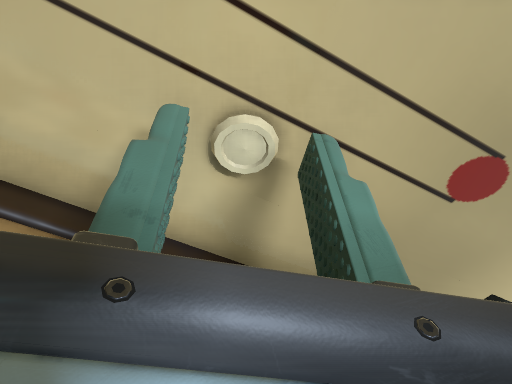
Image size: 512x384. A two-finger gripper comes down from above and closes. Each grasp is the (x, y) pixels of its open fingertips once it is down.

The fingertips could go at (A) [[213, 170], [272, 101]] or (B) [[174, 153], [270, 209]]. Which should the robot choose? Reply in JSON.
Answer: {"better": "A", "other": "misses"}

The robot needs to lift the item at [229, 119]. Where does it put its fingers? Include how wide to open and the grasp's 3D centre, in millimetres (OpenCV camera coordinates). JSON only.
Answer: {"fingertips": [[186, 138], [300, 141]], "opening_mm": 53, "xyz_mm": [-6, -24, 182]}

